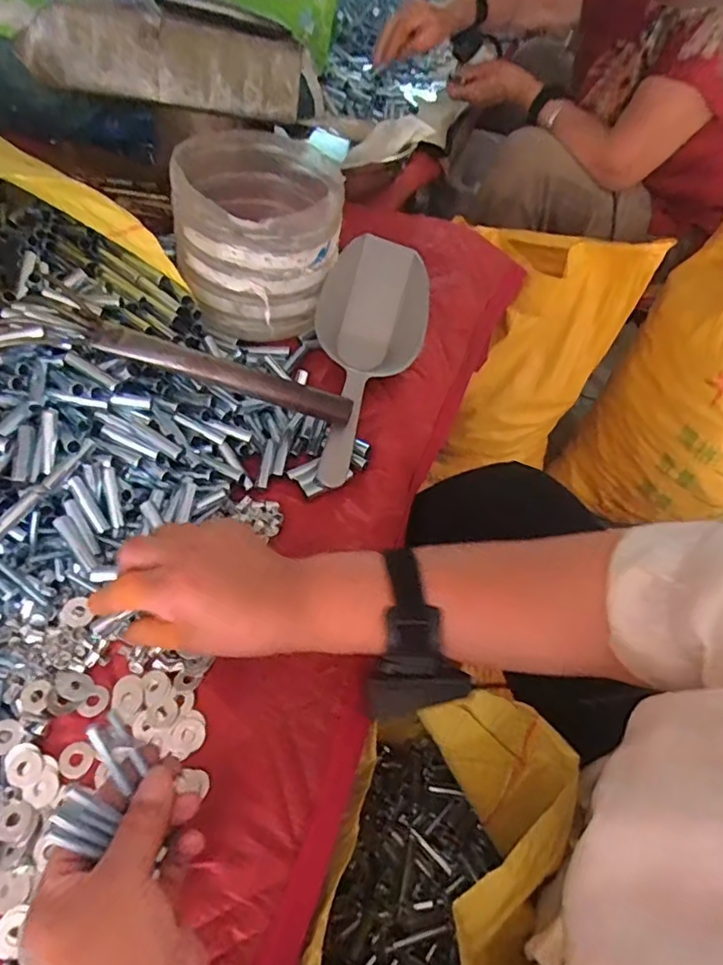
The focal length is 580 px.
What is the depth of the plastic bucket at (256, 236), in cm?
57.6
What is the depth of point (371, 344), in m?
0.55
